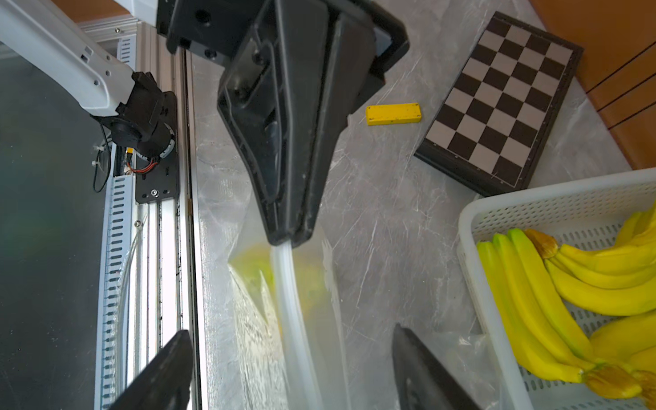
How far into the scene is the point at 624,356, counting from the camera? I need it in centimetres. Roughly 43 cm.
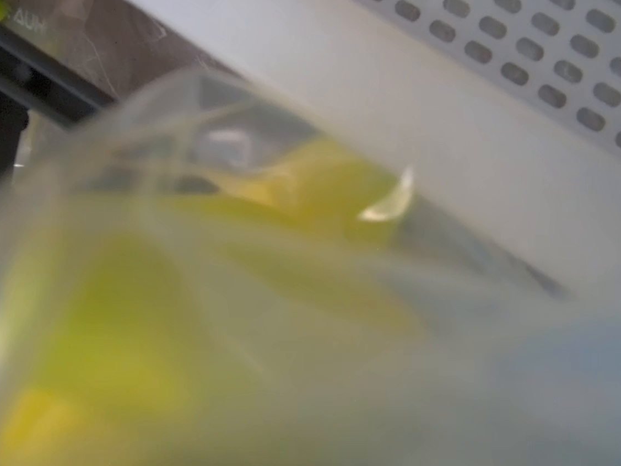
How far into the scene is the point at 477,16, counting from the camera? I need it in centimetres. Roughly 14 cm.
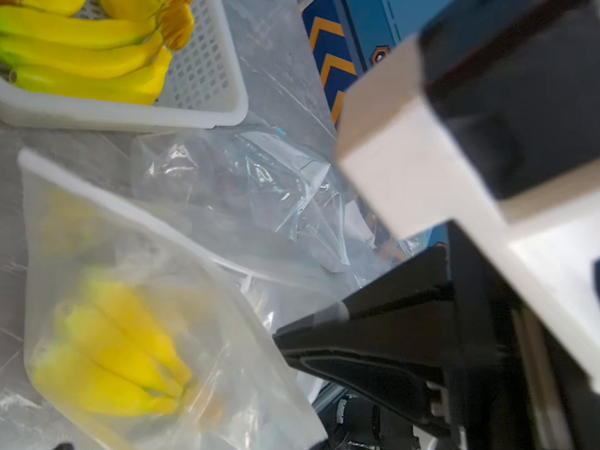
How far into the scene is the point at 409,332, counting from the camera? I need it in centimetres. Roughly 13 cm.
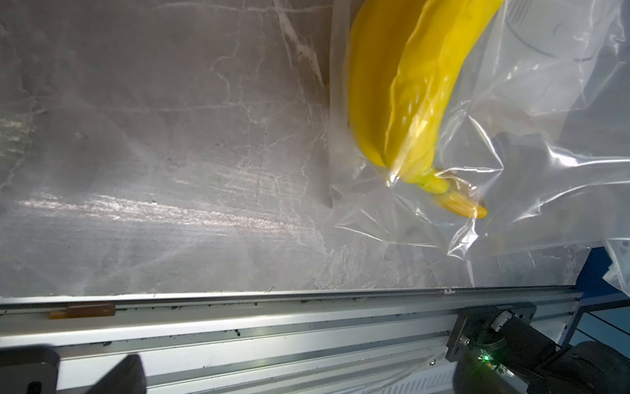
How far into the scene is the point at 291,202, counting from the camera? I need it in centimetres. Roughly 23 cm.
